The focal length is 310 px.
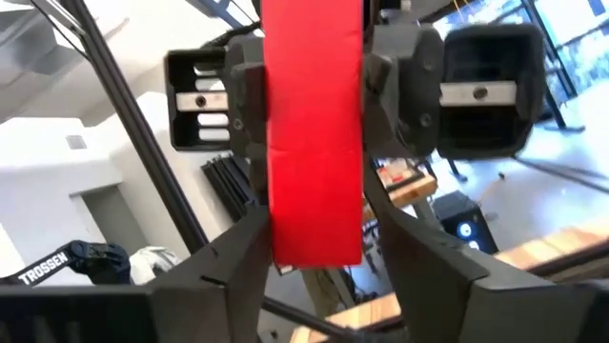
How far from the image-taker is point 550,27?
13.841 feet

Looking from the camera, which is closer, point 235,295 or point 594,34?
point 235,295

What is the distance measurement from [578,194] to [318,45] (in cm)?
323.3

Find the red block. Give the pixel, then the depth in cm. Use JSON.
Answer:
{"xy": [314, 238], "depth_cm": 10.1}

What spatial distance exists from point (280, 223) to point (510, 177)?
404.3 cm

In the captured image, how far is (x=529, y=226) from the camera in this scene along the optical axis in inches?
93.68

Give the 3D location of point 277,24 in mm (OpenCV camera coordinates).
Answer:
(-8, -45, 93)

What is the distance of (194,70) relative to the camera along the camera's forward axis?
0.169 meters

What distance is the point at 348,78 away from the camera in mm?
94

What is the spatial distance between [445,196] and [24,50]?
373.7 cm

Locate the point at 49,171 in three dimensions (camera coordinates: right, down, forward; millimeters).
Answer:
(-2918, 6, 3466)

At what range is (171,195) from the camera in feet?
1.989

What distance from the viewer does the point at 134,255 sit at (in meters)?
2.249

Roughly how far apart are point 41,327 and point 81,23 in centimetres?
78.2

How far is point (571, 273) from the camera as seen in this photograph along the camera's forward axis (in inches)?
20.75

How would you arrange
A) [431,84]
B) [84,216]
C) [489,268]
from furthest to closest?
[84,216] > [431,84] > [489,268]

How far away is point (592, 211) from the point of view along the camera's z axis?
7.089ft

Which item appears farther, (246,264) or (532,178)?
(532,178)
